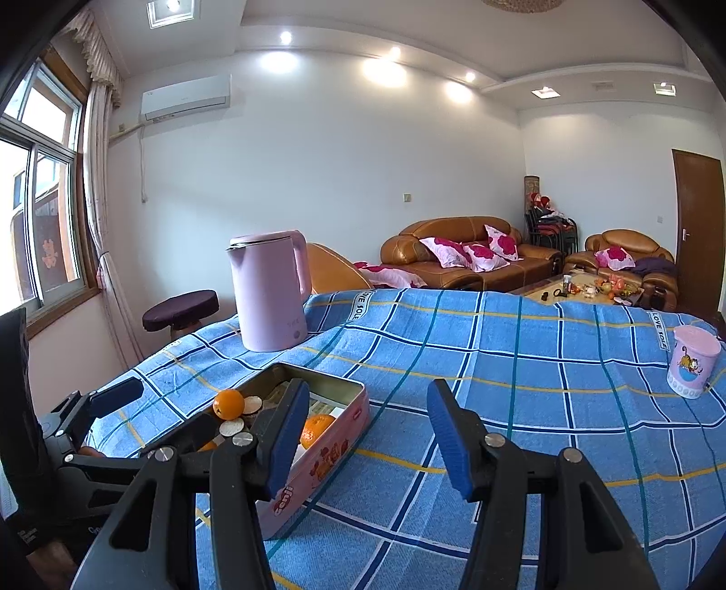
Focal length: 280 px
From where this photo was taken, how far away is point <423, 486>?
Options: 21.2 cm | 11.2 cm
21.2 cm
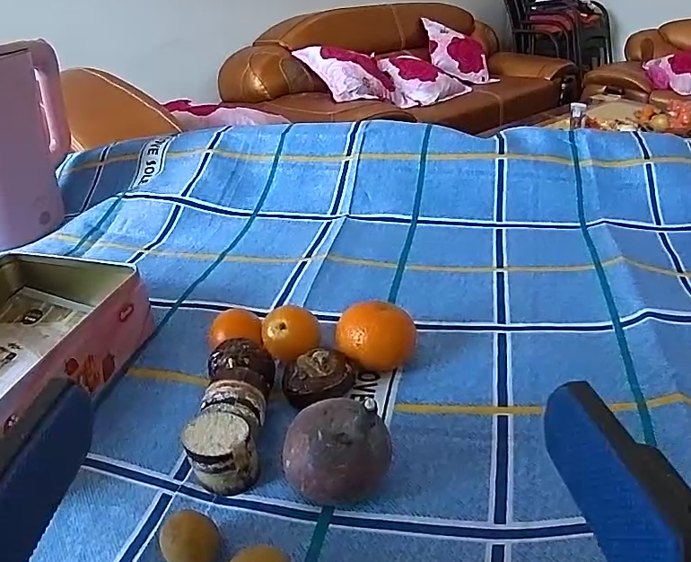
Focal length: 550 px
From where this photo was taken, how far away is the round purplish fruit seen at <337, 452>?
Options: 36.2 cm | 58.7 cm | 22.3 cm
22.3 cm
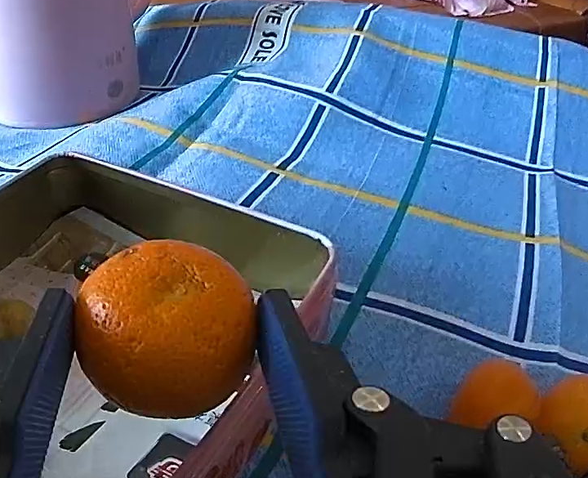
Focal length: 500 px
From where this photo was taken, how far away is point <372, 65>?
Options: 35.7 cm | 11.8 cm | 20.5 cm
35.7 cm
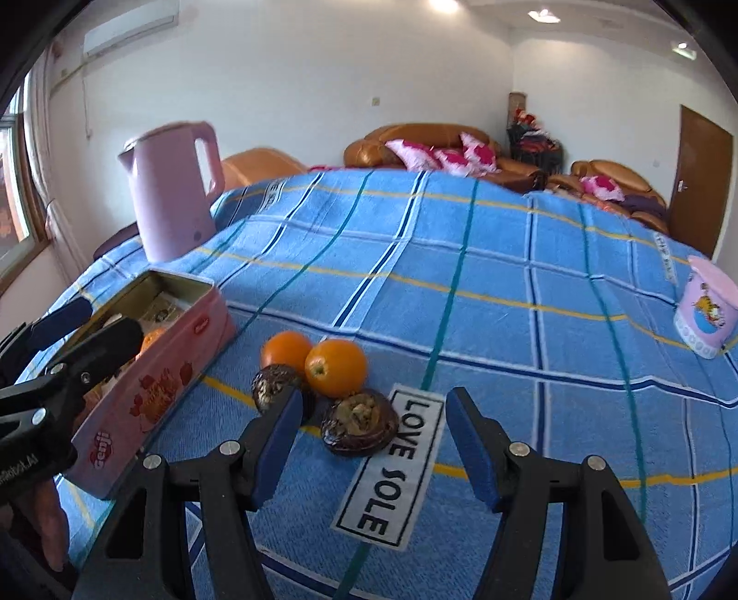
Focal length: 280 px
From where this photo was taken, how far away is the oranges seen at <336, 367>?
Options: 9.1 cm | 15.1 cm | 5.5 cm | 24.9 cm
15.1 cm
